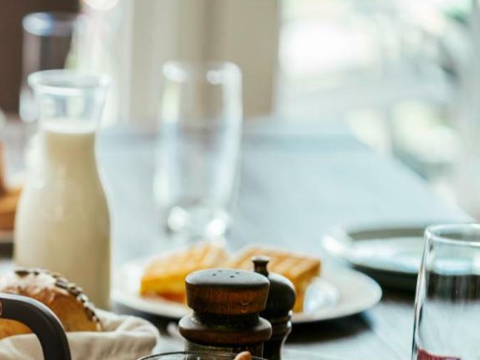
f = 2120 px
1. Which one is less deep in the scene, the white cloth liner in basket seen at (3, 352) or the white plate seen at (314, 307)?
white cloth liner in basket
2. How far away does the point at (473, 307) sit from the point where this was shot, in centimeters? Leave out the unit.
139.3
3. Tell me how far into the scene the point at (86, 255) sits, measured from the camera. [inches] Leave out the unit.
67.2
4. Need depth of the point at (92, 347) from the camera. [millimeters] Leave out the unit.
1460
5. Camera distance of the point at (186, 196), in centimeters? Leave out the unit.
207.4
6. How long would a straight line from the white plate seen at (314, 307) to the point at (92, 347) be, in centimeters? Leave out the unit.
34.5
